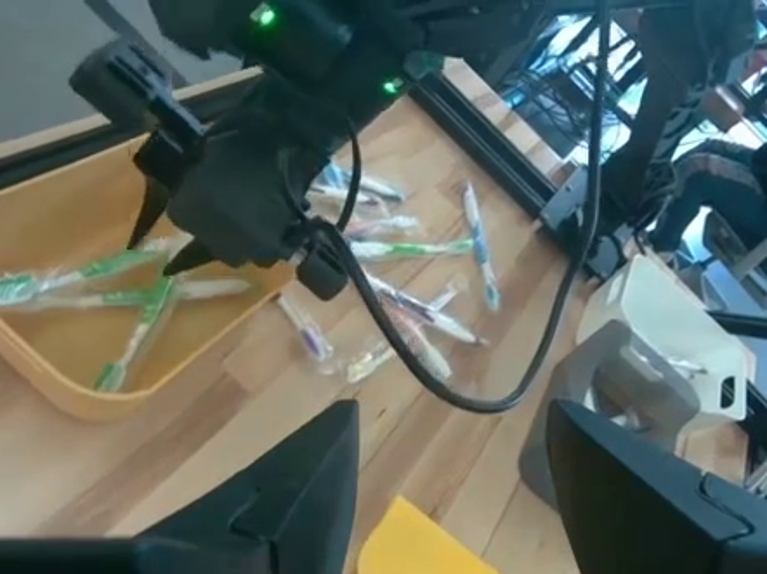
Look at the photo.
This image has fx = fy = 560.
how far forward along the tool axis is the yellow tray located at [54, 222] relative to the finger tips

10.4 in

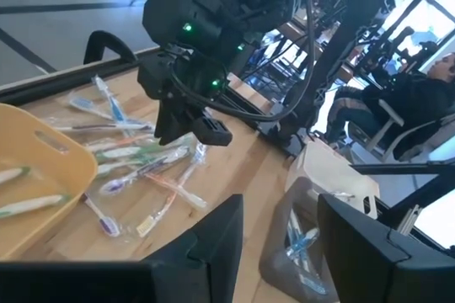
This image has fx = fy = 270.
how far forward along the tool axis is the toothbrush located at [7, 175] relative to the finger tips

7.6 in

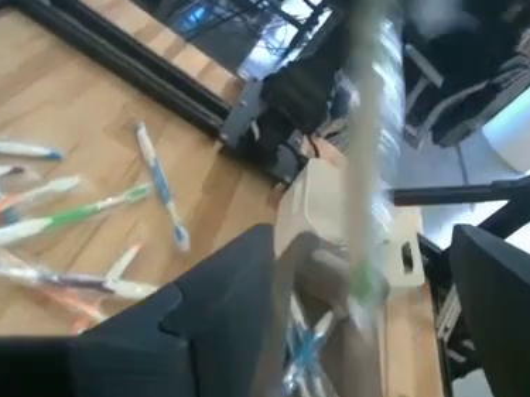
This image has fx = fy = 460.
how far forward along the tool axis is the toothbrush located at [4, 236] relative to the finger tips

9.4 in

